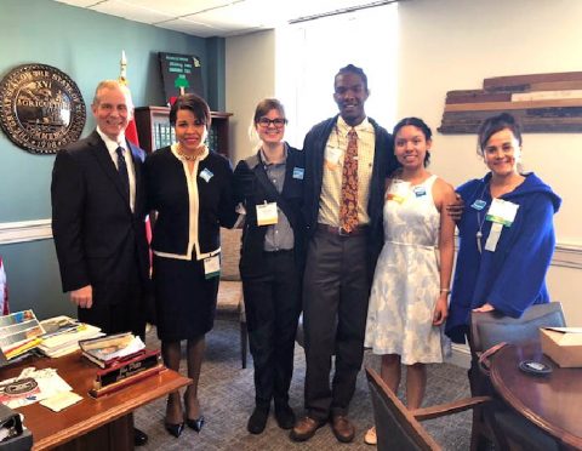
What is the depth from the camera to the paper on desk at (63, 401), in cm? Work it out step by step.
Edges: (39, 402), (82, 398)
Real size across the view ≈ 12.7 cm
Apparent size = √((82 - 39)² + (402 - 398)²) = 43 px
Focal length ≈ 480 px
Depth = focal length · real size / apparent size = 480 · 12.7 / 43 = 141.8 cm
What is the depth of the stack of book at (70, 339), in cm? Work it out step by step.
Edges: (38, 349), (100, 329)
Real size across the view ≈ 24.3 cm
Apparent size = √((100 - 38)² + (349 - 329)²) = 65 px
Depth = focal length · real size / apparent size = 480 · 24.3 / 65 = 179.4 cm
